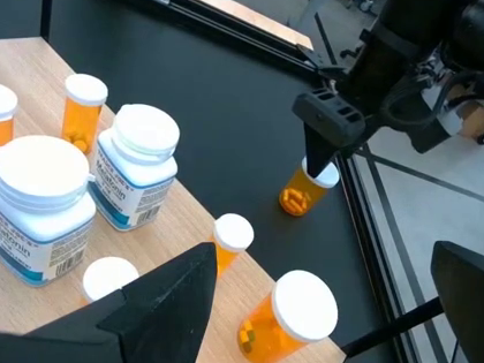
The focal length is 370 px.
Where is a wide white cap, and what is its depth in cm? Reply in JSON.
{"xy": [110, 272], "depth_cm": 18.7}
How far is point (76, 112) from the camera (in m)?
0.263
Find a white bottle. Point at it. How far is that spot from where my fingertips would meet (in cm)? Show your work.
Where the fingertips would meet: at (324, 255), depth ≈ 10.9 cm
White bottle: at (133, 167), depth ≈ 23.3 cm
Ahead = object depth − fingertip depth = 23.3 − 10.9 = 12.4 cm
Right of the fingertips ≈ -10.8 cm
Down from the fingertips ≈ -3.4 cm
Distance = √(ahead² + right² + down²) = √(12.4² + (-10.8)² + (-3.4)²) = 16.8 cm
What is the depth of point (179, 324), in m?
0.080
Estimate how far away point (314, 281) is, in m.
0.245
